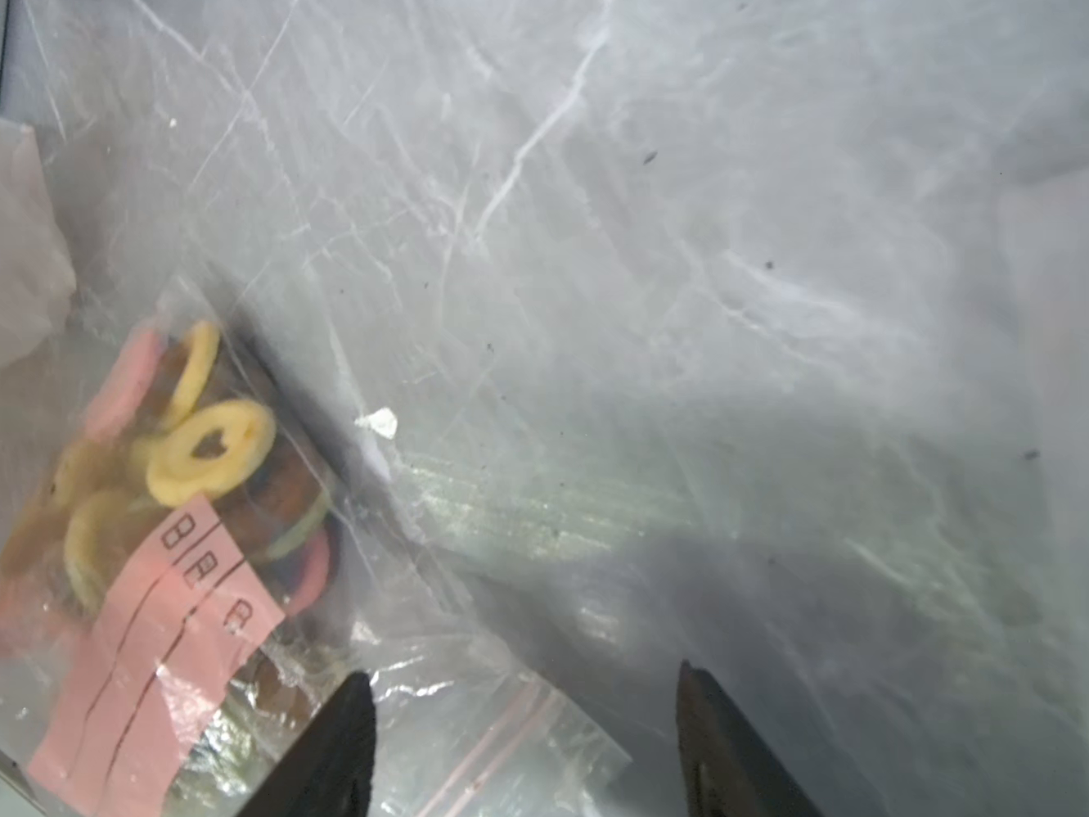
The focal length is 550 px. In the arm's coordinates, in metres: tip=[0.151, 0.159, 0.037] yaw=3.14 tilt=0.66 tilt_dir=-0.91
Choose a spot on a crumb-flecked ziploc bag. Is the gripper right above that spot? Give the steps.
Crumb-flecked ziploc bag: at (194, 589)
Where the gripper would land: (585, 643)
Gap right in the picture ≈ -0.074 m
Gap up in the picture ≈ 0.012 m
Picture right, in the arm's axes = (cos(yaw), sin(yaw)) = (cos(3.14), sin(3.14)) = (-1.000, 0.002)
Picture up, in the arm's axes = (-sin(yaw), cos(yaw)) = (-0.002, -1.000)
Move = gap right × picture right + gap up × picture up = -0.074 × (-1.000, 0.002) + 0.012 × (-0.002, -1.000) = (0.074, -0.012) m
Goal = tip + move = (0.151, 0.159) + (0.074, -0.012) = (0.225, 0.147) m
Length of the move = √(0.074² + (-0.012)²) = 0.075 m
Lined up (within 0.02 m)? 0.075 ≥ 0.02, so no
